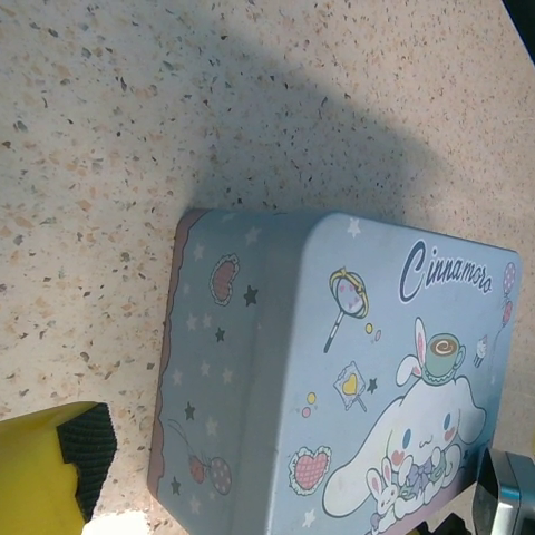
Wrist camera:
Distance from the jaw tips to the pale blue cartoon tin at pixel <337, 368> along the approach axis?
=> Around 3.9 cm
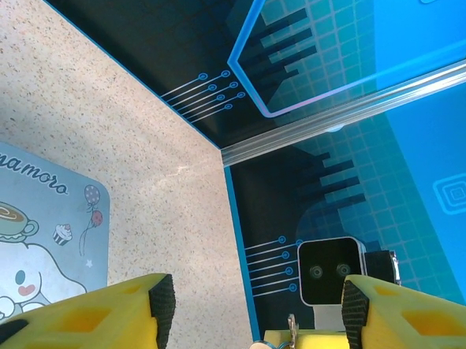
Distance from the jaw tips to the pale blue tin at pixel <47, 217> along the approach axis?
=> Around 10.2 cm
